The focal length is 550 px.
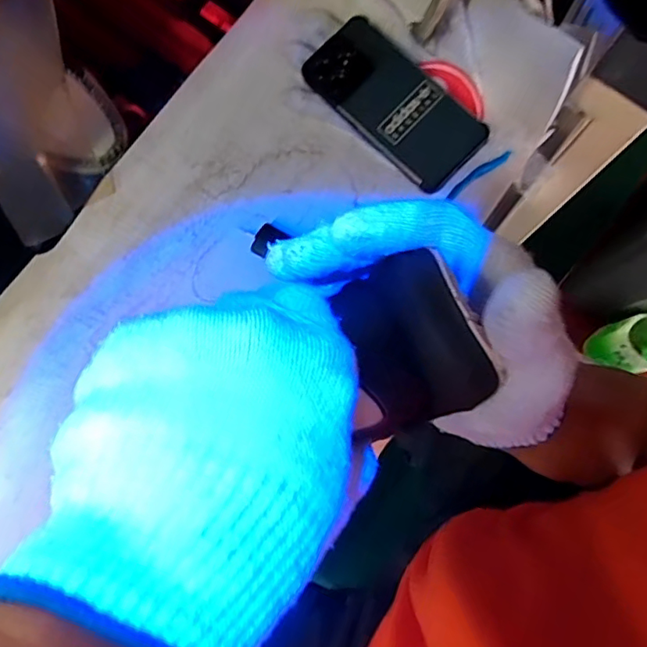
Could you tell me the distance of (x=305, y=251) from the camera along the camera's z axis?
234 mm

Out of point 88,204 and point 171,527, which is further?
point 88,204

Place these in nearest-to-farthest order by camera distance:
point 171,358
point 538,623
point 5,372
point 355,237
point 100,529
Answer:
point 100,529
point 171,358
point 355,237
point 538,623
point 5,372

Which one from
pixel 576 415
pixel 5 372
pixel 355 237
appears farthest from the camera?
pixel 5 372

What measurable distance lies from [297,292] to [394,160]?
0.300 m

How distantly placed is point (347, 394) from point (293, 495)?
1.44 inches

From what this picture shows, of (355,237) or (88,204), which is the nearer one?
(355,237)

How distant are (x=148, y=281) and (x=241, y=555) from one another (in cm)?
35.8

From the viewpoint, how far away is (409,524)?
61.0cm

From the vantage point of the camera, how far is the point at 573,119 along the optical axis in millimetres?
524

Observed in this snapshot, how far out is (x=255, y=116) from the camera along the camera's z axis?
19.63 inches

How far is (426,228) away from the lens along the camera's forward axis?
0.238 m

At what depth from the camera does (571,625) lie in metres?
0.271

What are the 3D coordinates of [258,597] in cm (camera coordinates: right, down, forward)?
(-1.9, 7.8, 15.8)

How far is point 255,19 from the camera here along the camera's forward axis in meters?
0.499

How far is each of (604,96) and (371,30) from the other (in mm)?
214

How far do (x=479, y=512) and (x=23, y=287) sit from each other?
450 mm

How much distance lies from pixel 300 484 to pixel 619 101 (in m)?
0.477

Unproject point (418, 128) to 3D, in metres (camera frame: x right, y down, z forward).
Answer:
(0.082, -0.169, 0.478)

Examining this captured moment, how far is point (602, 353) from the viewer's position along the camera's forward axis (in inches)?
38.94

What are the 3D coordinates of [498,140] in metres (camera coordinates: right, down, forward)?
(0.155, -0.162, 0.487)

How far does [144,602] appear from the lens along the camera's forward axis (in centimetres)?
13.8

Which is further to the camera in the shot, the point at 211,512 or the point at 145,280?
the point at 145,280
